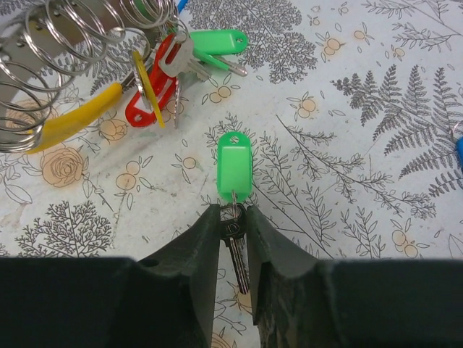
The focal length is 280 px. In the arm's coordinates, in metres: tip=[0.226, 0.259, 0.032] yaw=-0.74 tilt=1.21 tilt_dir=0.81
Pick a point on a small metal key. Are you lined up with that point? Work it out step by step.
Small metal key: at (236, 247)
Where the gripper would land if lowered vertically: (232, 221)
Gap right in the picture ≈ 0.003 m
Gap up in the picture ≈ -0.015 m
Picture right, in the arm's axes = (cos(yaw), sin(yaw)) = (cos(-0.74), sin(-0.74)) = (0.738, -0.674)
Picture up, in the arm's axes = (-sin(yaw), cos(yaw)) = (0.674, 0.738)
Move = gap right × picture right + gap up × picture up = 0.003 × (0.738, -0.674) + (-0.015) × (0.674, 0.738) = (-0.008, -0.013) m
Goal = tip + move = (0.226, 0.259) + (-0.008, -0.013) = (0.218, 0.246) m
Distance to move = √((-0.008)² + (-0.013)²) = 0.015 m
Lined up (within 0.02 m)? 0.015 < 0.02, so yes
